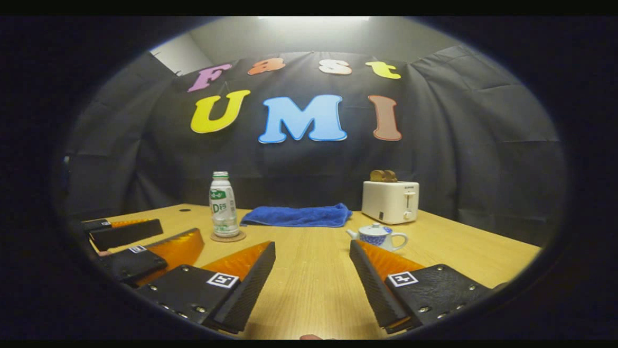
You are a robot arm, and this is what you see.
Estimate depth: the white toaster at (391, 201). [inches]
18.1 in
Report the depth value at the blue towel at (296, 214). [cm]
51.4 cm
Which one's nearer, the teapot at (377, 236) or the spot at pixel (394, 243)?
The teapot at (377, 236)
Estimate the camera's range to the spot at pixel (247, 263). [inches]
3.5 in
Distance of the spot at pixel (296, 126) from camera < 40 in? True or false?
True
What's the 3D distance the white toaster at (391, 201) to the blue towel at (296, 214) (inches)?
12.5 in
